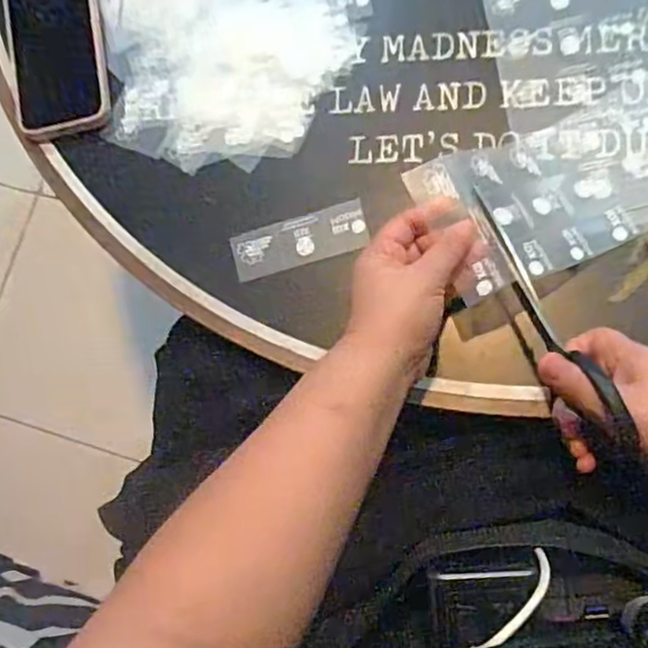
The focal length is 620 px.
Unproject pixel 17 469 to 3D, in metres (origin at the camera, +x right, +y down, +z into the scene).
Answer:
(-0.527, 0.260, 1.085)

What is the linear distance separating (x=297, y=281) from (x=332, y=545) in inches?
8.44

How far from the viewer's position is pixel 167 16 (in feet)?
1.864

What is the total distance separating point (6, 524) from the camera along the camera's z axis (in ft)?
3.507

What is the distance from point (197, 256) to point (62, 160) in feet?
0.474

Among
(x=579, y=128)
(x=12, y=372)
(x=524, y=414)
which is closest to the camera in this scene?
(x=524, y=414)

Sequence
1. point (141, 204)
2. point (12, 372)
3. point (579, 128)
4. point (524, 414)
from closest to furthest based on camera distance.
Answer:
point (524, 414) < point (579, 128) < point (141, 204) < point (12, 372)

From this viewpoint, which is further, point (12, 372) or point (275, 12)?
point (12, 372)

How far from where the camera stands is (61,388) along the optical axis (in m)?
1.397

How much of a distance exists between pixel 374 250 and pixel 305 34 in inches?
8.30

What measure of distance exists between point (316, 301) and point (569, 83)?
0.245 metres

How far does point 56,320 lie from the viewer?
4.621 ft

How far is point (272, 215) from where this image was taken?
506mm

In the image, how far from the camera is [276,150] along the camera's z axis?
520 millimetres

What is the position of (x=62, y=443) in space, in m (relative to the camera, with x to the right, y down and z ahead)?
(-0.449, 0.214, 1.087)

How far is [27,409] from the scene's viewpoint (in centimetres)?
131.1

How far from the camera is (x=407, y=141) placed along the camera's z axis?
50.1cm

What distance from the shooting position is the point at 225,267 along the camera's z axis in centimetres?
49.6

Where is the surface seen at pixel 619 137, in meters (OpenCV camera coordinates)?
(0.215, -0.129, 0.470)

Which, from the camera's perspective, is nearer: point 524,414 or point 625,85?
point 524,414

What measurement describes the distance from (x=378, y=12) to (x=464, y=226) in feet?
0.682

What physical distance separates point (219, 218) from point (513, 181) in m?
0.221
